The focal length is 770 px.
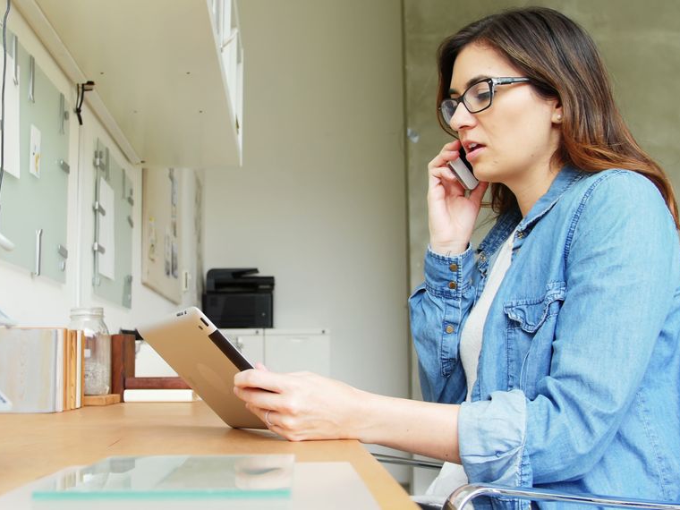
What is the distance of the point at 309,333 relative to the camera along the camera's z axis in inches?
196

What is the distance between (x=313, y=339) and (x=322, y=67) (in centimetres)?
207

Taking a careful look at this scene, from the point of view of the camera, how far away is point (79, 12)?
163cm

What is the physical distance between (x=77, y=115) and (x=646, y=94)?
11.8 ft

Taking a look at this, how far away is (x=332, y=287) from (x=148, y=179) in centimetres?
256

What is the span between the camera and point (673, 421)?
3.58ft

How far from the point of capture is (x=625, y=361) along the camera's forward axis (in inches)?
38.9

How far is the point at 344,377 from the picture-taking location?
213 inches

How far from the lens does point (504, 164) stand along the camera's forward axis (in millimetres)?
1361

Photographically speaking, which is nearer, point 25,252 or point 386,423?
point 386,423

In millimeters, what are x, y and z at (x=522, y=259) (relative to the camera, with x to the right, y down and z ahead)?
(290, 6, 1242)

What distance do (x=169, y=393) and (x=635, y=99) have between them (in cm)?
371

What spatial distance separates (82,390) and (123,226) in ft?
3.77

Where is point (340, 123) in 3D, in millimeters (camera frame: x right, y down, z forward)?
(1, -967, 5661)

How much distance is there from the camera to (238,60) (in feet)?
9.38

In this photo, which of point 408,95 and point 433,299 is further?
point 408,95

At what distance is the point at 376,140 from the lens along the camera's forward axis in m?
5.66

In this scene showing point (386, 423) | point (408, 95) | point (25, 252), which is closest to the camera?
point (386, 423)

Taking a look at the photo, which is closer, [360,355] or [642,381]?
[642,381]

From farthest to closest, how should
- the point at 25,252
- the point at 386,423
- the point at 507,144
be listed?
1. the point at 25,252
2. the point at 507,144
3. the point at 386,423

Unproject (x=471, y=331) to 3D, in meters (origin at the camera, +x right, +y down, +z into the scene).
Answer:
(0.23, 0.13, 1.35)

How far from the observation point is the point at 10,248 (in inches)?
23.4

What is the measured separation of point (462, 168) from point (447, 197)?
68 mm
